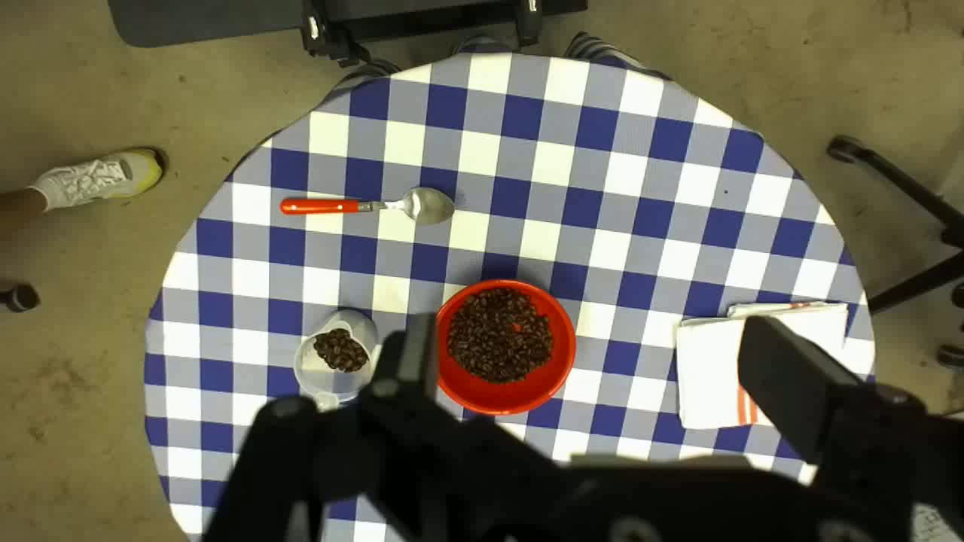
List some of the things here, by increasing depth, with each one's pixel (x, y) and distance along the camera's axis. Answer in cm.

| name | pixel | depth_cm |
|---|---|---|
| spoon with red handle | [425, 205] | 59.5 |
| red bowl | [472, 392] | 63.5 |
| coffee bean | [498, 335] | 64.3 |
| clear plastic cup | [329, 388] | 66.9 |
| white folded towel | [710, 394] | 67.4 |
| white sneaker | [129, 173] | 125.9 |

